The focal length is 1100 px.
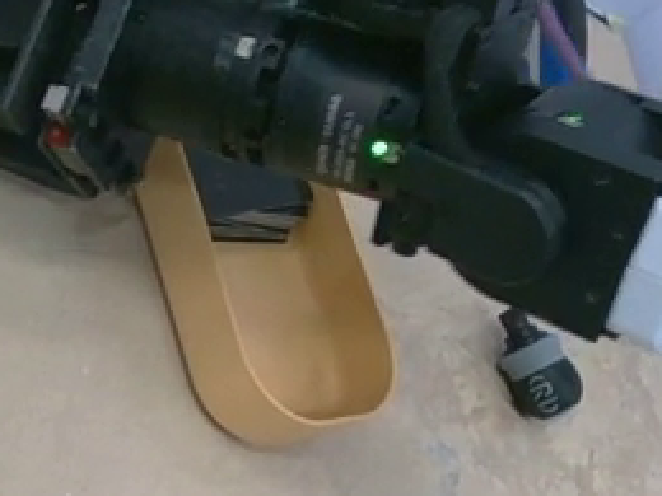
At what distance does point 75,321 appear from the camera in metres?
0.47

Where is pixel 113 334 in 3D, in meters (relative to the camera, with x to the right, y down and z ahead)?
(-0.097, 0.038, 0.477)

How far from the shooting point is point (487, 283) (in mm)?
360

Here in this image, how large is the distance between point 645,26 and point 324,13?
0.75 metres

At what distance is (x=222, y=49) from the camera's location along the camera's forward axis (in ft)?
1.24

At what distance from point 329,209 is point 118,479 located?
18.7 centimetres

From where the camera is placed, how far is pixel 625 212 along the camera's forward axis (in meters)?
0.33

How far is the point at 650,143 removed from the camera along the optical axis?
0.35 metres

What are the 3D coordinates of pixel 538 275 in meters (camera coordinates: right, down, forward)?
(0.062, 0.010, 0.346)

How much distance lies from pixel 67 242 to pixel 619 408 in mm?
426

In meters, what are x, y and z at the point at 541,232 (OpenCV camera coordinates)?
(0.061, -0.003, 0.334)

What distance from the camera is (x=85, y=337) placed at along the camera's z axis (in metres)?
0.47

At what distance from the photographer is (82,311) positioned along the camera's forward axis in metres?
0.47

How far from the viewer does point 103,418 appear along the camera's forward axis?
0.45 metres

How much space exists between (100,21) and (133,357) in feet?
0.54

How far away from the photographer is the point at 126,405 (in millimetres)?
465

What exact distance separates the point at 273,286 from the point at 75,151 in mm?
188

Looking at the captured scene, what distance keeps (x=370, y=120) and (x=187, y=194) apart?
0.14 meters
